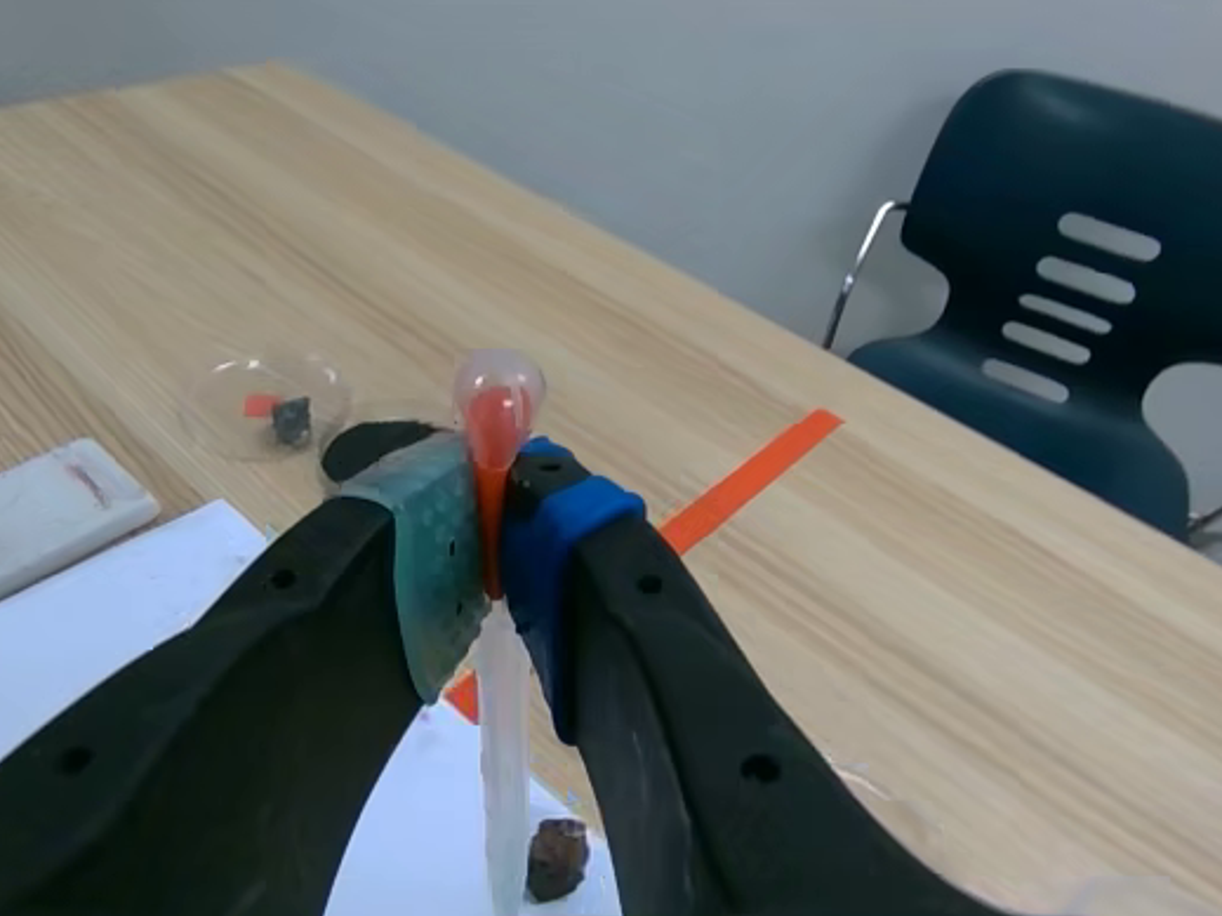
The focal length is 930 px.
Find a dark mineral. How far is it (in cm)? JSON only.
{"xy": [559, 858], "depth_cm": 33.1}
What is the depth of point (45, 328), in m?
0.546
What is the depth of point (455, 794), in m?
0.362
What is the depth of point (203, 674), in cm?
7.2
